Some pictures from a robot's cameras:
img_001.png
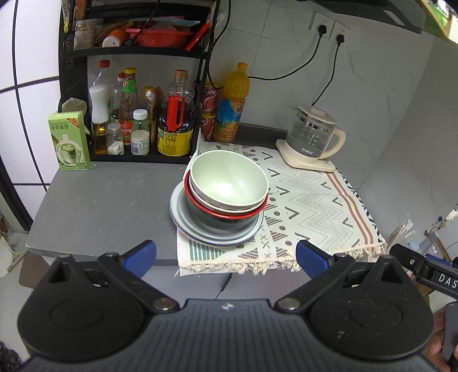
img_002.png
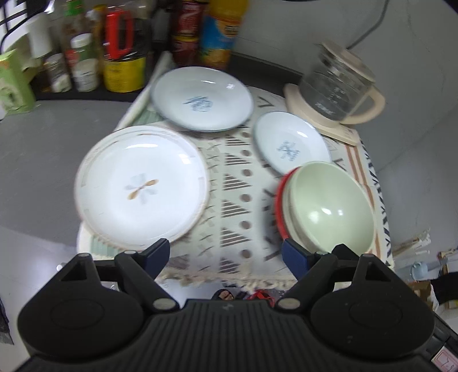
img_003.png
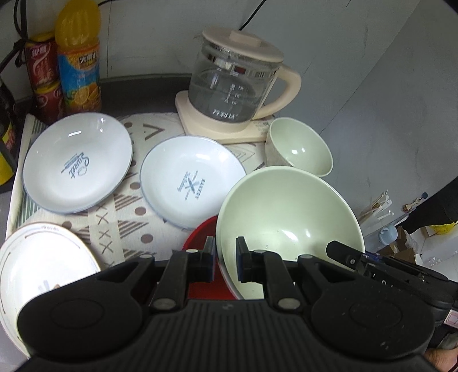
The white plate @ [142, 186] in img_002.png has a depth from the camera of 29.6 centimeters.
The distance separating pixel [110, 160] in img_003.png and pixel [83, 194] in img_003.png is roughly 7.3 centimeters.
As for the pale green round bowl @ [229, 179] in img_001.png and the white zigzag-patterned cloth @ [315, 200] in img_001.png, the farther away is the white zigzag-patterned cloth.
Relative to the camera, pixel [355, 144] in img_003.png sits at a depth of 82.9 centimeters.
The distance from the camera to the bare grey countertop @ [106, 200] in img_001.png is 43.6 centimeters.
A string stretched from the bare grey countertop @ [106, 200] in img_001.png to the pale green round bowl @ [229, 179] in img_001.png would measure 28.8 centimeters.
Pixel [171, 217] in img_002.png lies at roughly 28.4 centimeters from the camera.
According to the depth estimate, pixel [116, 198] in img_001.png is 44.7 centimeters from the camera.
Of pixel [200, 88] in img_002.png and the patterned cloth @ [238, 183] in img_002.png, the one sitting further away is pixel [200, 88] in img_002.png.
